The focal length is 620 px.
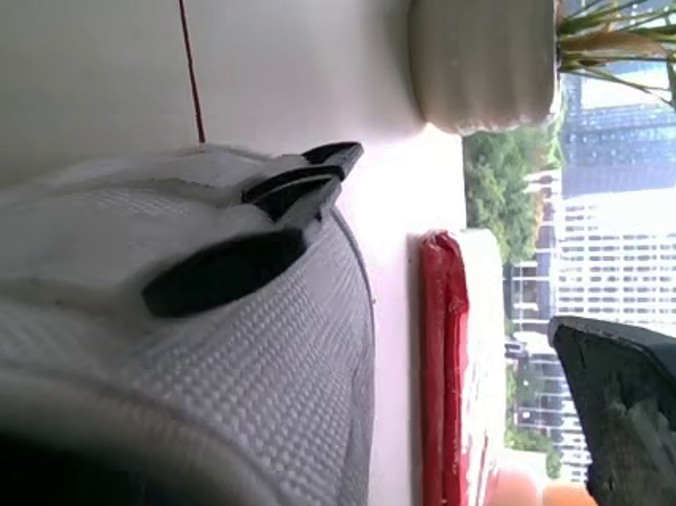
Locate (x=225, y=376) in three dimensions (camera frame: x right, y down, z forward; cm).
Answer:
(-1.0, 1.1, 5.3)

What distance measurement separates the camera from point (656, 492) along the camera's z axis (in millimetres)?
73

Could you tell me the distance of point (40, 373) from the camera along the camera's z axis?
0.037 meters

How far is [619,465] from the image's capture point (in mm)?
80

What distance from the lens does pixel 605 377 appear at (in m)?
0.085

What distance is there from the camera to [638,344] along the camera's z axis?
3.13 inches

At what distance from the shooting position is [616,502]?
7.9 cm

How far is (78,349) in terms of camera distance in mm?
41

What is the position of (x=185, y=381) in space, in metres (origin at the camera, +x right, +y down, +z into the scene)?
(-0.012, 0.010, 0.048)

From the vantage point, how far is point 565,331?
0.317ft

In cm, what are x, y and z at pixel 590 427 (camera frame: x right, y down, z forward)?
(3.5, 2.4, 8.8)

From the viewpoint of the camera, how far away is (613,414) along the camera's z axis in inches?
3.26
